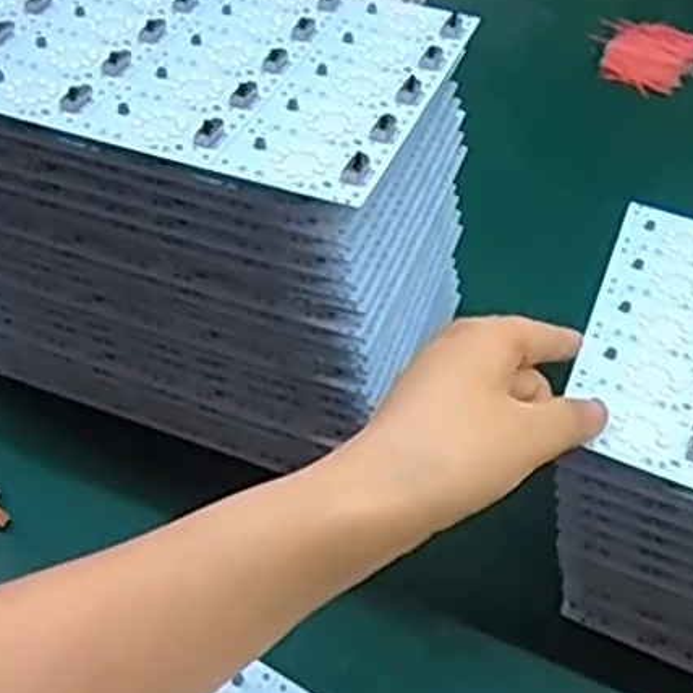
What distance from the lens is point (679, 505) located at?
0.387 metres

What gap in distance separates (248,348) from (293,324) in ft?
0.132

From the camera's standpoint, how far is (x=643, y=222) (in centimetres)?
48.2

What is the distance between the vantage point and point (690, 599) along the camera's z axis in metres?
0.426

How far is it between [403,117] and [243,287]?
9.5 centimetres

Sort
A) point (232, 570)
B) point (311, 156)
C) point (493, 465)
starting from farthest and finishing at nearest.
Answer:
point (311, 156), point (493, 465), point (232, 570)

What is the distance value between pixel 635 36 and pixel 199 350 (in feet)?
1.780

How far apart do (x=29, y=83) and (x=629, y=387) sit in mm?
272

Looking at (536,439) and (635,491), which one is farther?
(635,491)

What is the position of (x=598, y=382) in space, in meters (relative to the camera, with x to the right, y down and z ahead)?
(0.099, 0.014, 0.407)

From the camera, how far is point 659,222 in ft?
1.591

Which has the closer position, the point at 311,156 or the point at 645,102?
the point at 311,156

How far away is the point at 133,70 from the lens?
40.4 cm

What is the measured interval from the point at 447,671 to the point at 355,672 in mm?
39

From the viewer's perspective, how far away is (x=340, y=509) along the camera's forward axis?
1.019 ft

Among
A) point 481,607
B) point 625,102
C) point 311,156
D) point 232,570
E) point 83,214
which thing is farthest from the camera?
point 625,102

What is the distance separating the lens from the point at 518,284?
2.319ft

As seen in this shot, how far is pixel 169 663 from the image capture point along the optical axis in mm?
295

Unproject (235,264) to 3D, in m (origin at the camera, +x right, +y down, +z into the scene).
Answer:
(-0.045, -0.033, 0.401)

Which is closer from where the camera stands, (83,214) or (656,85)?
(83,214)

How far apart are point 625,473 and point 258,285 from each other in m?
0.158

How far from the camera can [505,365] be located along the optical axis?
0.361 m

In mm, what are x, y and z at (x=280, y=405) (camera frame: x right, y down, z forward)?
(-31, 28, 468)
